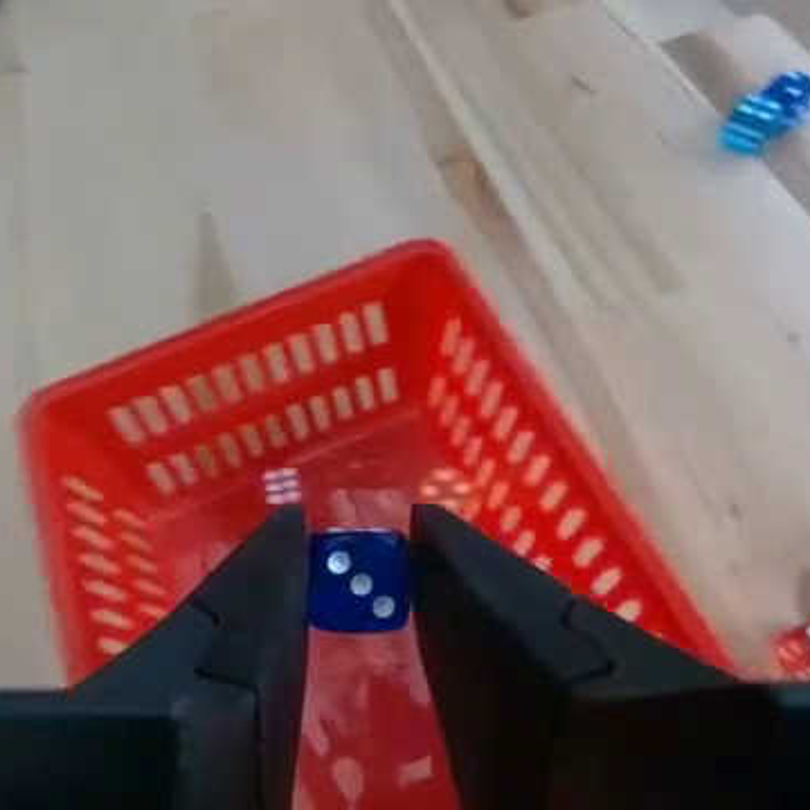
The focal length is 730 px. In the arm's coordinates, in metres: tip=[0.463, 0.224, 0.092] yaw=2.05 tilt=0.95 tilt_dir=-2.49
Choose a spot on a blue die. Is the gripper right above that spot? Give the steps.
Blue die: pixel (356, 579)
Spot straight below the gripper: (369, 528)
Offset right in the image ~ -0.001 m
Offset up in the image ~ -0.009 m
Image right, in the arm's axes = (cos(yaw), sin(yaw)) = (cos(2.05), sin(2.05)) = (-0.461, 0.887)
Image up, in the arm's axes = (-sin(yaw), cos(yaw)) = (-0.887, -0.461)
Move = offset right * image right + offset up * image up = -0.001 * (-0.461, 0.887) + (-0.009) * (-0.887, -0.461) = (0.008, 0.003) m
Goal = tip + move = (0.463, 0.224) + (0.008, 0.003) = (0.471, 0.227) m
Length of the move = sqrt(0.008**2 + 0.003**2) = 0.009 m
Lined up (within 0.02 m)? 0.009 < 0.02, so yes
